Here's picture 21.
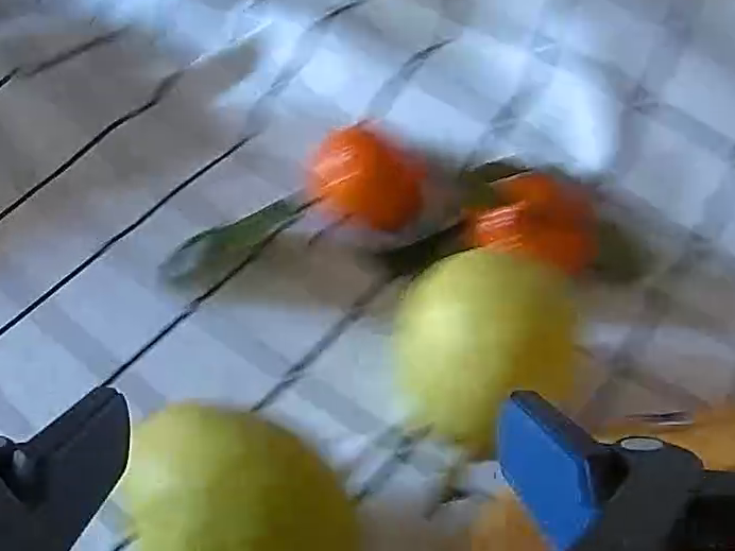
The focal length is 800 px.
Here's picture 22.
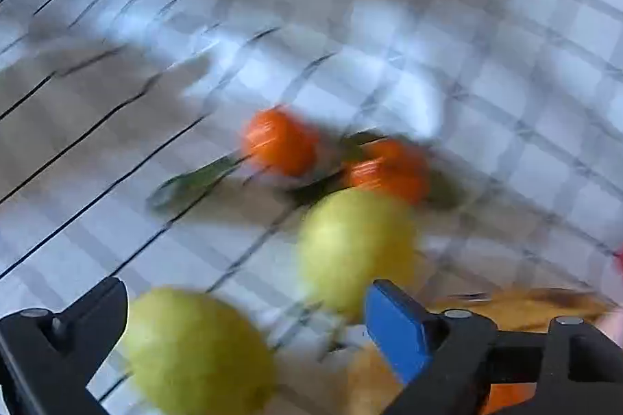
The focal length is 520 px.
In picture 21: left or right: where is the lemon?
Left.
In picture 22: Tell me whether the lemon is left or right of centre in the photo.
Left.
